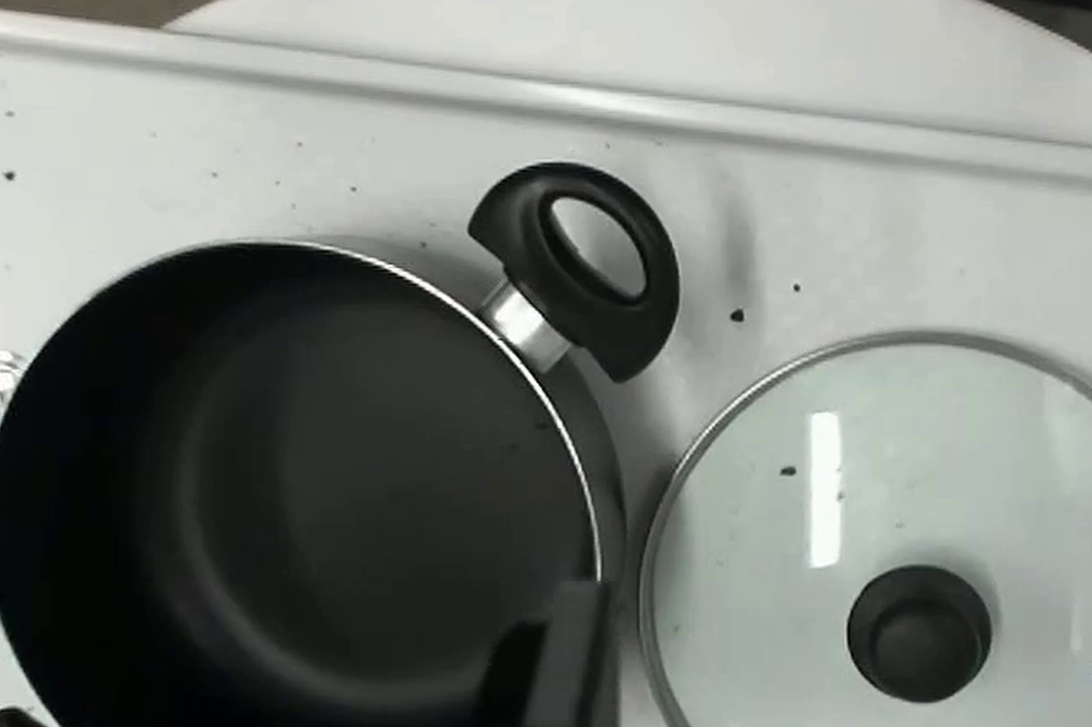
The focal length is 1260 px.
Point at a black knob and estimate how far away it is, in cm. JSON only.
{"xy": [920, 624], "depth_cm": 50.7}
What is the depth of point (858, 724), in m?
0.585
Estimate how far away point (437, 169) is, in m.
0.542
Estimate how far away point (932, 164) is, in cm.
51.2
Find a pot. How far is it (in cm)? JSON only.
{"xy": [301, 478], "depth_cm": 59.2}
